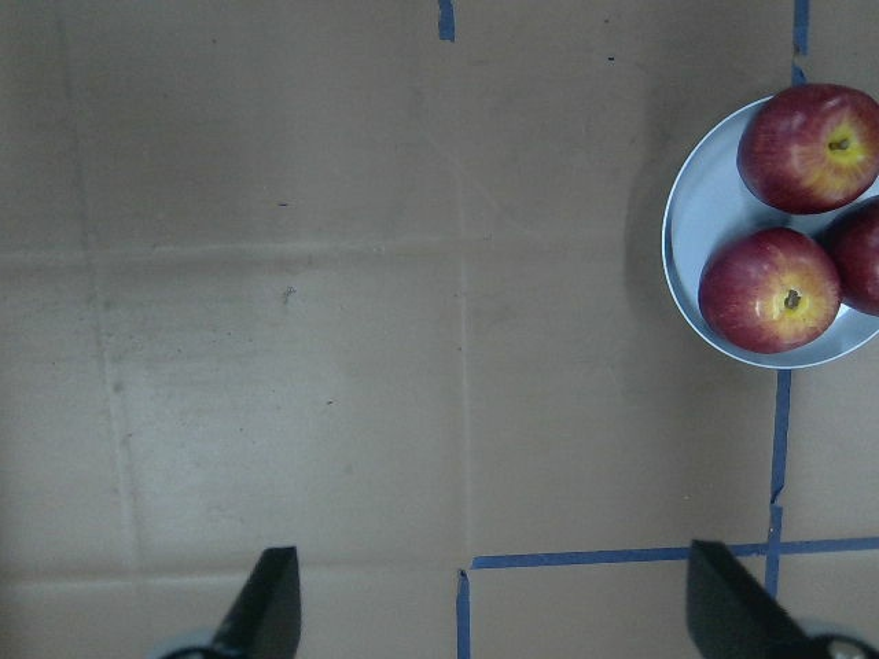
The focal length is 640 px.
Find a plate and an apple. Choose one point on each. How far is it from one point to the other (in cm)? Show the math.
Plate: pixel (712, 209), depth ≈ 43.5 cm
Apple: pixel (811, 143), depth ≈ 36.6 cm
Offset in the image plane ≈ 3.8 cm
Depth offset = 43.5 − 36.6 = 6.9 cm
Distance = √(offset in the image plane² + depth offset²) = √(3.8² + 6.9²) = 7.9 cm
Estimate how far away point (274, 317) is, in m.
0.445
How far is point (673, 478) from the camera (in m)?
0.472
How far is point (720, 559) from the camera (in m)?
0.133
